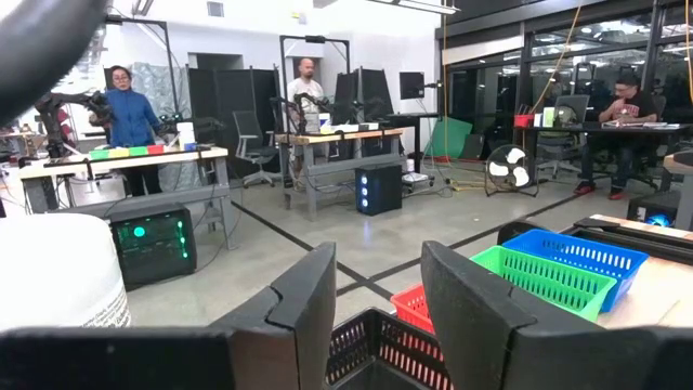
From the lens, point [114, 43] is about 3.78 metres away.
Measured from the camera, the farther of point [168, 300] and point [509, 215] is point [509, 215].
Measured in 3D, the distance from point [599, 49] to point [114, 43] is 5.30 metres.
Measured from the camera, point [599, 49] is 3.80 metres away.
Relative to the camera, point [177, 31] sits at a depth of 4.86 metres.
